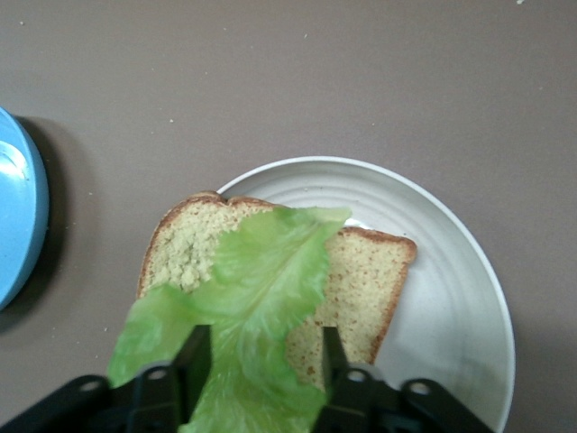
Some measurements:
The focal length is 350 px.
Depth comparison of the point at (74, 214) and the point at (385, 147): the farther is the point at (74, 214).
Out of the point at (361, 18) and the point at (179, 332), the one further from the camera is the point at (361, 18).
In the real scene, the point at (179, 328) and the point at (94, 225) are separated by 154 millimeters, point to point.
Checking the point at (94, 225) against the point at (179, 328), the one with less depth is the point at (179, 328).
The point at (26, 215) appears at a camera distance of 292 millimeters.
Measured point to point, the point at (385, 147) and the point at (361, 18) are 90 millimeters apart.
